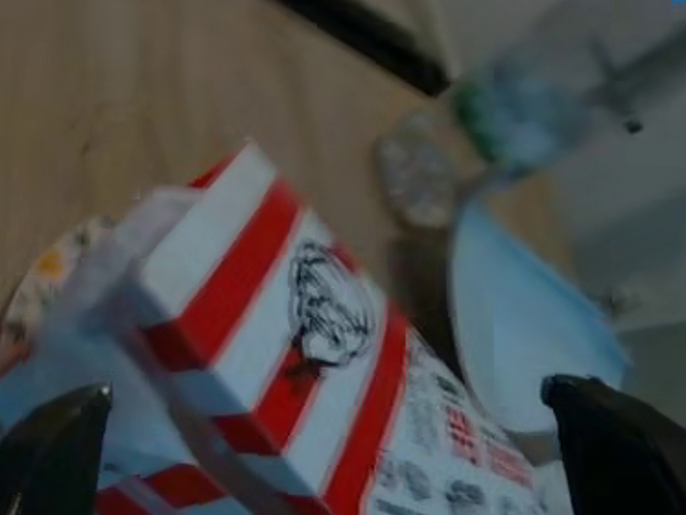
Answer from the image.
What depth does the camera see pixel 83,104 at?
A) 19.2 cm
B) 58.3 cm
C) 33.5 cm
C
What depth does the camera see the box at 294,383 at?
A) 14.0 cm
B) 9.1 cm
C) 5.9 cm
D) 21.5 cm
D
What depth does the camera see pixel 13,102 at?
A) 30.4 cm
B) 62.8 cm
A
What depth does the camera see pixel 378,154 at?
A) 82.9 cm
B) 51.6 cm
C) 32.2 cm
B
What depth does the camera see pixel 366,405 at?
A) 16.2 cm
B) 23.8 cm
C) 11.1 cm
B
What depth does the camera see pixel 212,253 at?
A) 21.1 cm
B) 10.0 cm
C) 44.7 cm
A
